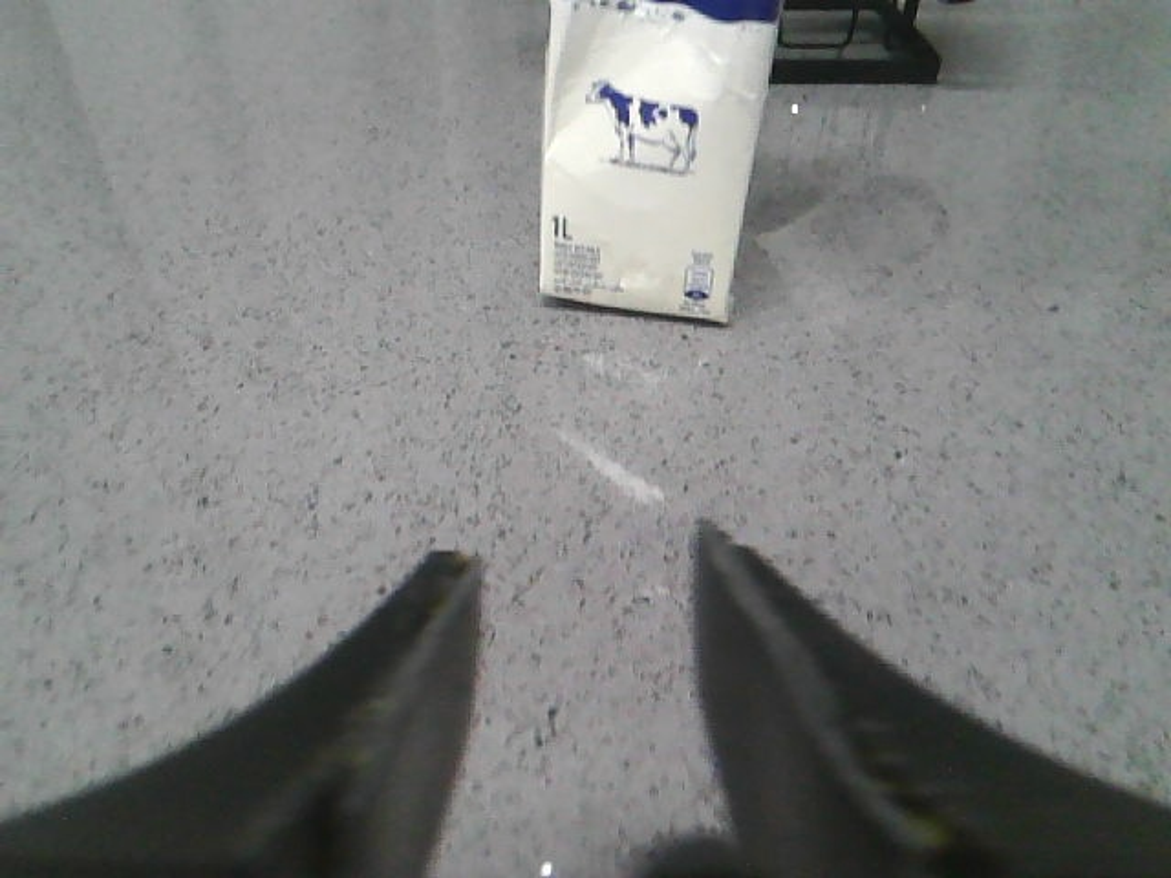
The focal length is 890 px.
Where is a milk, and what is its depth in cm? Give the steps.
Pixel: (655, 86)
Opposite edges: (543, 151), (750, 161)
Size in pixels = sqrt((750 - 543)^2 + (161 - 151)^2) = 207 px
Physical size: about 7.0 cm
Distance = focal length * physical size / size in pixels = 890 * 7.0 / 207 = 30.1 cm
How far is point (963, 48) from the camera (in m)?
0.57
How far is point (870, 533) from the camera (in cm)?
26.5
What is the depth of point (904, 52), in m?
0.55
